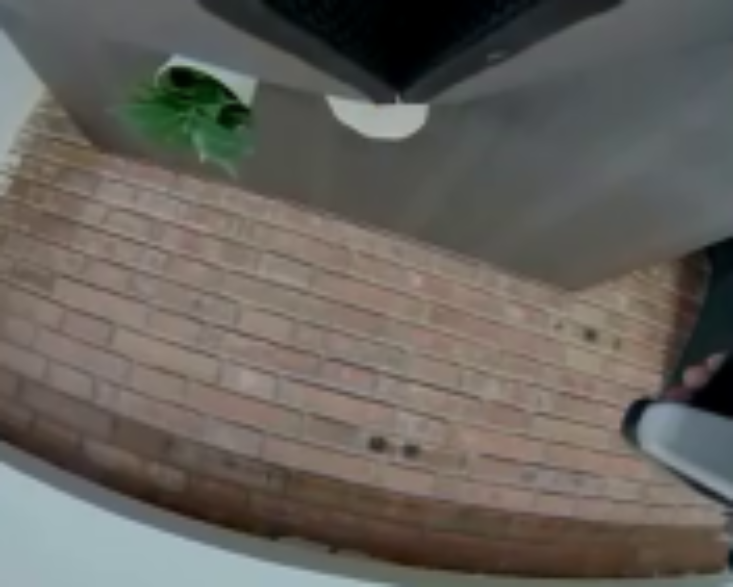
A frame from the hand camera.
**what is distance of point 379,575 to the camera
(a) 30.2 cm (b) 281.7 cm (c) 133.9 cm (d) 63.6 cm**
d

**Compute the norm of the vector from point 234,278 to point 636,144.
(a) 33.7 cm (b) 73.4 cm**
b

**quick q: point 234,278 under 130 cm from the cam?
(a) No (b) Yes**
b

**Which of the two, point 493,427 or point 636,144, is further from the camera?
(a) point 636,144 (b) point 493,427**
b

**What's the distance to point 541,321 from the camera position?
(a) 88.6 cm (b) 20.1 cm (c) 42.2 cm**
a

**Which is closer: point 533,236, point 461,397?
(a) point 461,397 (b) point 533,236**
b

